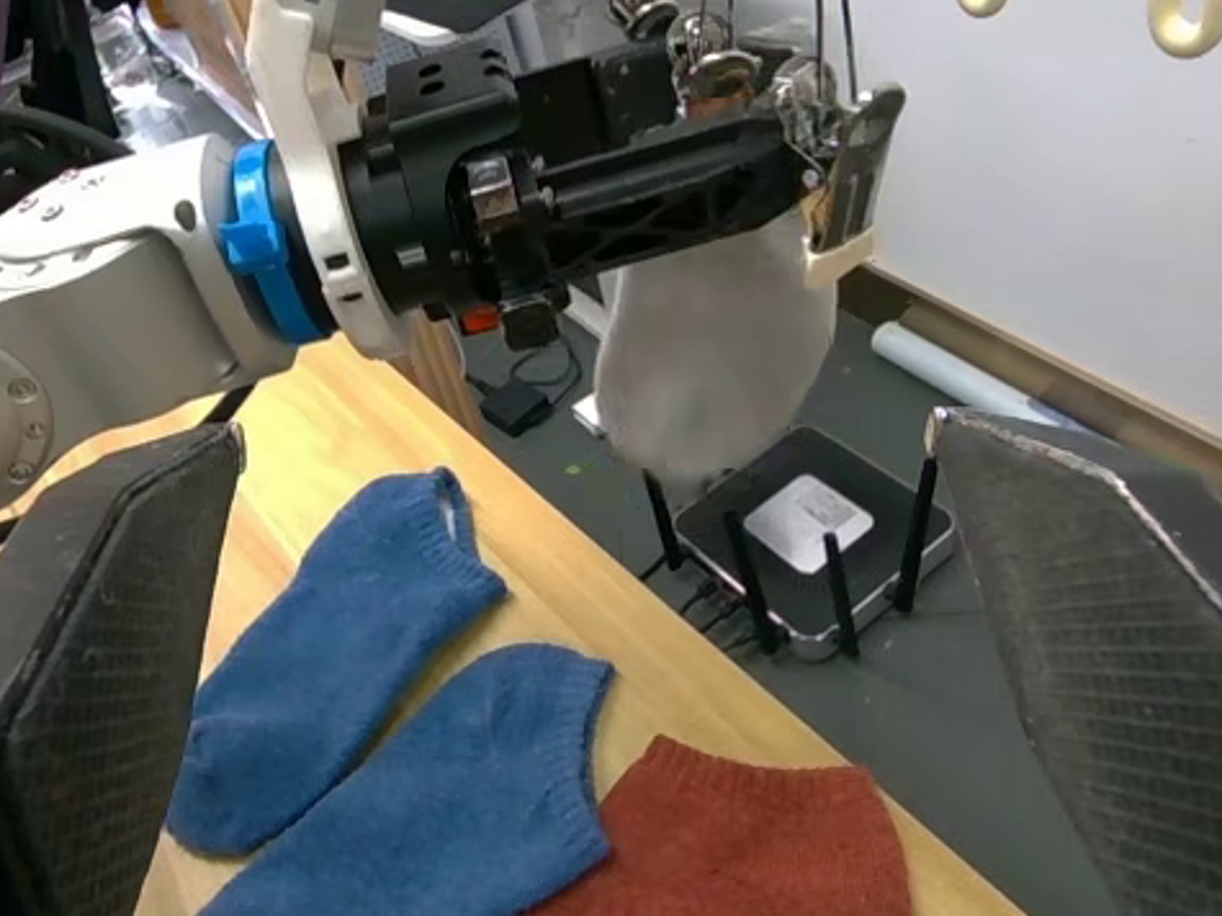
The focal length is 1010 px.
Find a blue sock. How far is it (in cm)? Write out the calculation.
Location: (389, 582)
Opposite edges: (173, 832), (467, 504)
Apparent span = √((467 − 173)² + (832 − 504)²) = 440 px
Real span ≈ 16.5 cm
Distance = focal length × real span / apparent span = 1010 × 16.5 / 440 = 37.9 cm
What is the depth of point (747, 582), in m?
1.122
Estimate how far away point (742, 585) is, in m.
1.148
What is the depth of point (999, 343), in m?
1.235
